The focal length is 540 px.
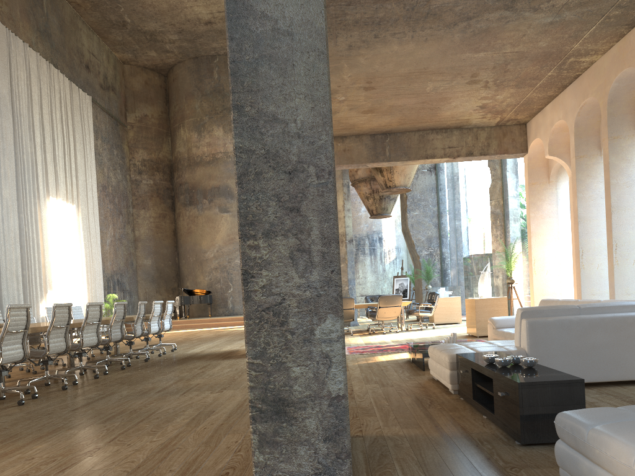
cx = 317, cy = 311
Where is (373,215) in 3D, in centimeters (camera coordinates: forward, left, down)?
(1928, -196, -339)

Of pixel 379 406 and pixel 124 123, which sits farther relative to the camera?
pixel 124 123

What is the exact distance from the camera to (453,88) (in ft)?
26.2

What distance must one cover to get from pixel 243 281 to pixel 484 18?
514 cm

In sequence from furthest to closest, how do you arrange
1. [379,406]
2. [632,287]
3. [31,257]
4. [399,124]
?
[31,257]
[399,124]
[632,287]
[379,406]

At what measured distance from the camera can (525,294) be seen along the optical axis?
86.8 ft

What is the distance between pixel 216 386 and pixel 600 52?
640 centimetres

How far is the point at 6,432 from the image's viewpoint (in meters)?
4.27

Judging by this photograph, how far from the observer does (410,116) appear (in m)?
9.14

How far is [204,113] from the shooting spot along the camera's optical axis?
23.5 m

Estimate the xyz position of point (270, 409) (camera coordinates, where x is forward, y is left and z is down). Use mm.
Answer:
(2440, 210, 438)

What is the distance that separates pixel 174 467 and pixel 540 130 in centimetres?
871

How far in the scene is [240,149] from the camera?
2.41 metres

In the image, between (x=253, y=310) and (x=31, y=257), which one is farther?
(x=31, y=257)

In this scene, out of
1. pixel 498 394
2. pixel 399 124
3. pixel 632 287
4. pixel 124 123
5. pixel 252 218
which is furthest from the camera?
pixel 124 123

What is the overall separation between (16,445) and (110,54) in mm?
22659

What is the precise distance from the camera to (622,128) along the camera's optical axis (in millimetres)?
7093

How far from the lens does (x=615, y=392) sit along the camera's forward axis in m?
4.44

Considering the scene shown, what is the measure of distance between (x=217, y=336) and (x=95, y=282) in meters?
6.79

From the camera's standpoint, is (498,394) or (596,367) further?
(596,367)

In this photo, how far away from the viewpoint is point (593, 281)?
26.6 ft

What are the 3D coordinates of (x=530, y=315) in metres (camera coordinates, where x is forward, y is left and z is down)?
(4.82, -1.89, 0.04)

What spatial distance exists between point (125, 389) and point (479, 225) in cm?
2914
